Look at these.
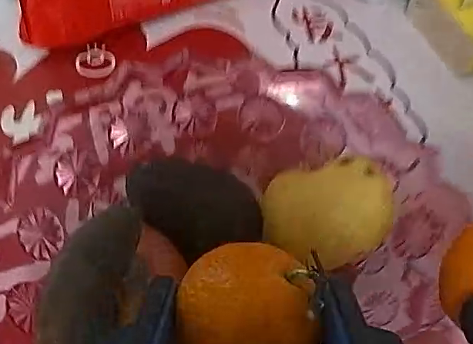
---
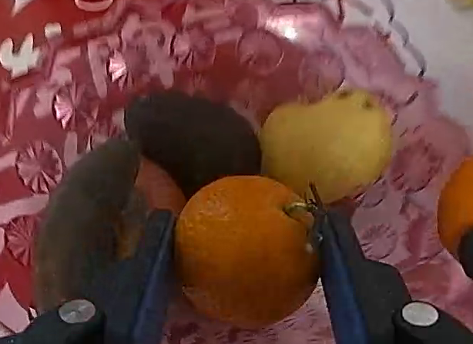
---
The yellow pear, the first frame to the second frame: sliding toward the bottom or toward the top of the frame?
toward the top
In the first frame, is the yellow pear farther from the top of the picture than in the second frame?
yes
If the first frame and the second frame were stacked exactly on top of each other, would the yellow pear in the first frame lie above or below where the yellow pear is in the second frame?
below
